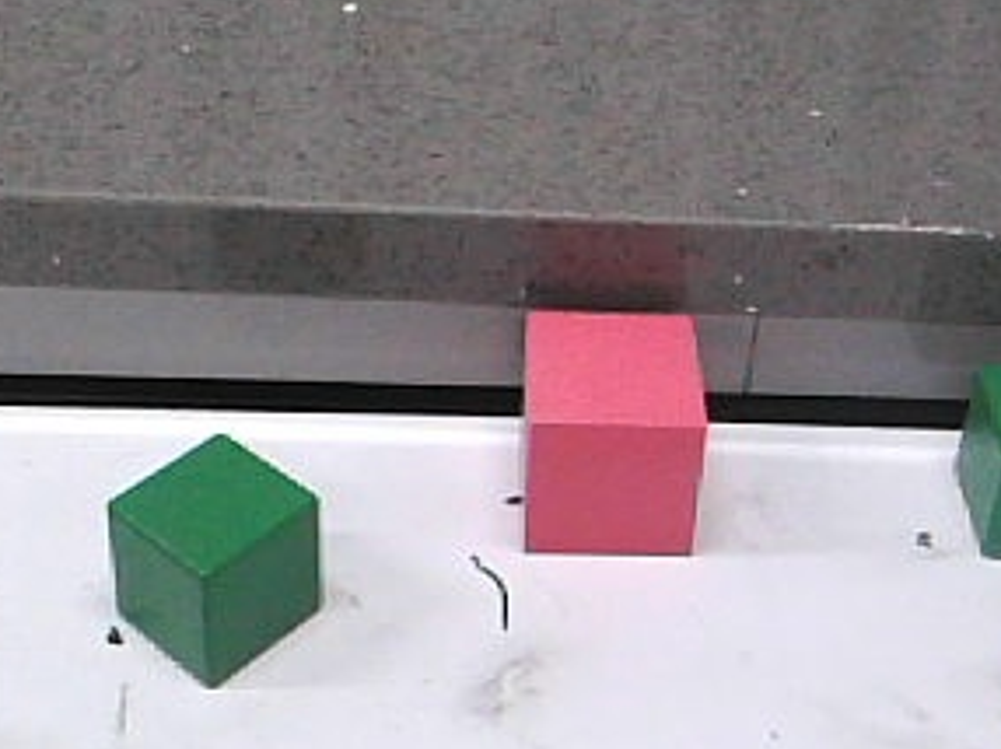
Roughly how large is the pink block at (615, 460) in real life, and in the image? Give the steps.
Actual span ≈ 8.1 cm
Endpoints: (615, 316), (615, 551)
Span in pixels = 551 - 316 = 235 px
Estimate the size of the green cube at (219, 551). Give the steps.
Actual span ≈ 6.9 cm
Endpoints: (130, 617), (302, 491)
Span in pixels = √((302 - 130)² + (617 - 491)²) = 213 px
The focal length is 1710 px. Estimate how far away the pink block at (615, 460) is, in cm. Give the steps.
Distance from the camera = focal length · actual span / span in pixels = 1710 · 8.1 / 235 = 58.9 cm
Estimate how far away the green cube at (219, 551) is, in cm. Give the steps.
Distance from the camera = focal length · actual span / span in pixels = 1710 · 6.9 / 213 = 55.4 cm
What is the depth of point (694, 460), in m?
0.571
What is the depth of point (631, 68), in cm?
69.3
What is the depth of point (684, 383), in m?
0.582
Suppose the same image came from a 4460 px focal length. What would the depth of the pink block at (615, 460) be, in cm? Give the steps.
Distance from the camera = focal length · actual span / span in pixels = 4460 · 8.1 / 235 = 153.7 cm
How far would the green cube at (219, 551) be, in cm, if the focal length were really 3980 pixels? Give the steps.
Distance from the camera = focal length · actual span / span in pixels = 3980 · 6.9 / 213 = 128.9 cm
